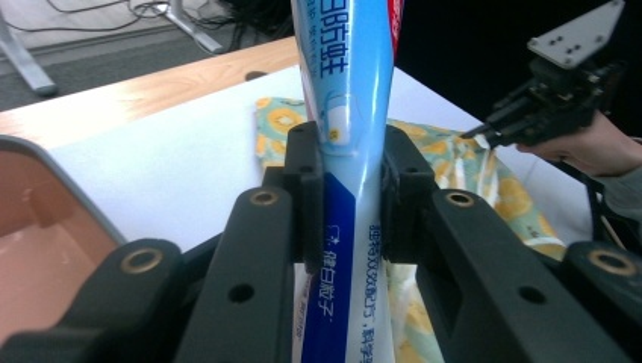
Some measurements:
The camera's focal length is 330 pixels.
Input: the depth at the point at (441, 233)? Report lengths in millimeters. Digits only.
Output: 71
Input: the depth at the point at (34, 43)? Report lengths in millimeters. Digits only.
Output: 1382
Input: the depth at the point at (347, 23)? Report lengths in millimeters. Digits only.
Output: 95
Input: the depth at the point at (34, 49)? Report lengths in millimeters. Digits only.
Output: 1359
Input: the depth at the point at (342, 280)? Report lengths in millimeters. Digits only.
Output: 91
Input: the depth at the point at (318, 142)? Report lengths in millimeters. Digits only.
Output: 101
